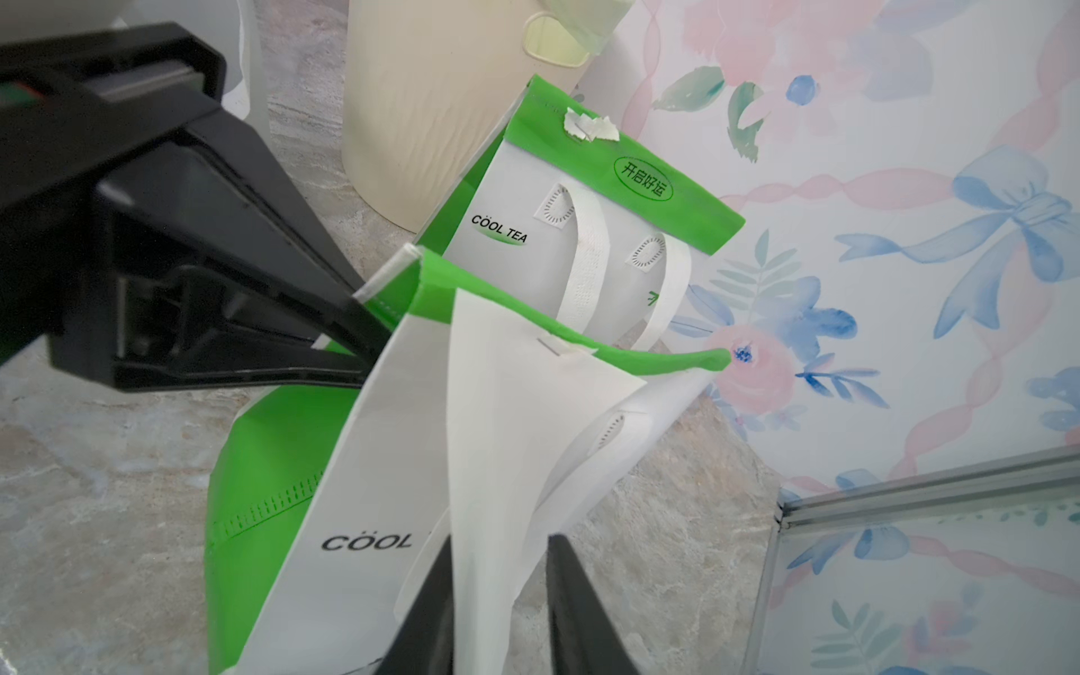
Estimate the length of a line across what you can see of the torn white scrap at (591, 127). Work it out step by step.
Actual size ≈ 3.4 cm
Edges: (563, 121), (619, 134)
Size in the image = √((619 − 563)² + (134 − 121)²) = 57 px
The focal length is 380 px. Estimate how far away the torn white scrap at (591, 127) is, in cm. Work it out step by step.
Depth = focal length × actual size / size in the image = 380 × 3.4 / 57 = 22.7 cm
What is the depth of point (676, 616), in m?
0.43
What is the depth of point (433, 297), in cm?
8.6
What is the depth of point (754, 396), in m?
0.61
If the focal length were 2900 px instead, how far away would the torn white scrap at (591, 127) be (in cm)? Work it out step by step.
Depth = focal length × actual size / size in the image = 2900 × 3.4 / 57 = 173.0 cm
